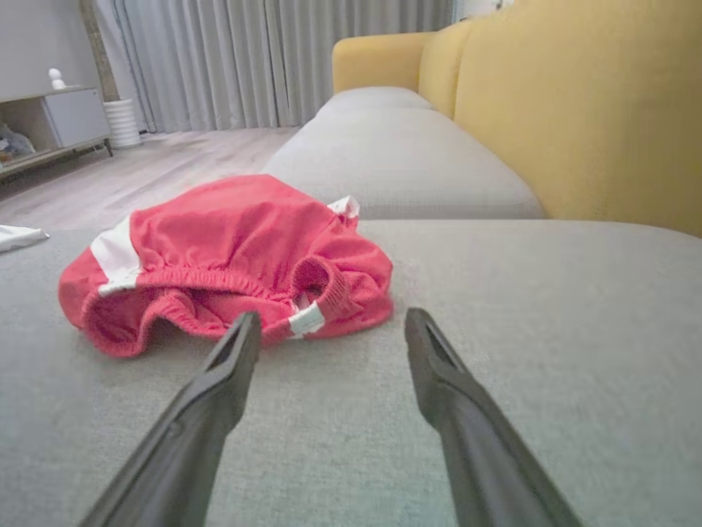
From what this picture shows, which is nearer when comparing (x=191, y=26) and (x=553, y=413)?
(x=553, y=413)

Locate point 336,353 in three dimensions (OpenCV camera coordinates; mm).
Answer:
(-9, 56, 221)

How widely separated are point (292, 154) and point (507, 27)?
640mm

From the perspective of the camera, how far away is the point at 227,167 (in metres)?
2.23

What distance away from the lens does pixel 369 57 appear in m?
2.57

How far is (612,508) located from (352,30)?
3740 mm

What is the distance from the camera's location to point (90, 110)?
8.109 ft

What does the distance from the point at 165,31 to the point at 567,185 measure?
3871 mm

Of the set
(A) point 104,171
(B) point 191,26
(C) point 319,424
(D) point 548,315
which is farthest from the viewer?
(B) point 191,26

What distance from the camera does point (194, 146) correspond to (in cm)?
289.1

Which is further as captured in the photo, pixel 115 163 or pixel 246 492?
pixel 115 163

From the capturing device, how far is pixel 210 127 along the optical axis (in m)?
3.61

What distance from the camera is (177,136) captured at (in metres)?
3.37

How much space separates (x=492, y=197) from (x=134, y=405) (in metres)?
0.58

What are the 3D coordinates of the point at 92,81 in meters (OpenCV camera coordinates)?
(-2.142, -1.514, 2.911)

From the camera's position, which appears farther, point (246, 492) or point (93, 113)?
point (93, 113)

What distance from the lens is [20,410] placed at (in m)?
0.18

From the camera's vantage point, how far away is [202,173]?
2137mm

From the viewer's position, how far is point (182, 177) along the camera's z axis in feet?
6.89

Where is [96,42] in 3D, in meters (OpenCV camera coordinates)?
(-1.981, -1.722, 2.739)

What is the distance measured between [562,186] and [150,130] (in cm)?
404.0

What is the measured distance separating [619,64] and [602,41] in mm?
61

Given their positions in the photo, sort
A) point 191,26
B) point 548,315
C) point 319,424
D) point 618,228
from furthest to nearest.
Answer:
point 191,26, point 618,228, point 548,315, point 319,424
